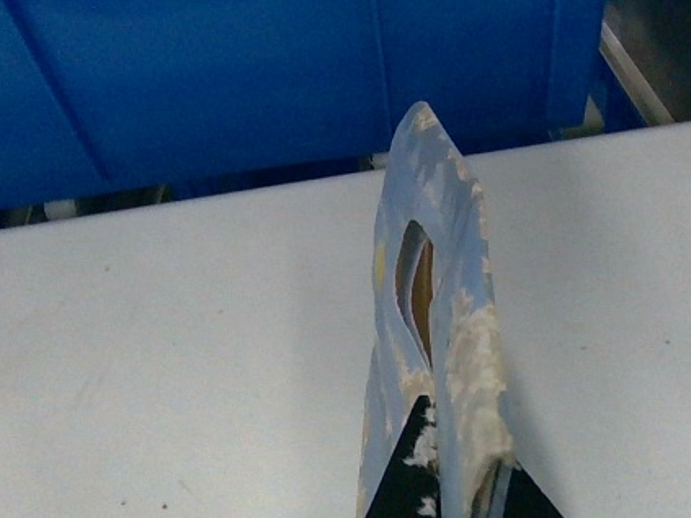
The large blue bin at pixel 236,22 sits 35.2 cm from the camera.
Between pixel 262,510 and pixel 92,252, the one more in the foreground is pixel 262,510.
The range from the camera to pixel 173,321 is 31.2 cm.
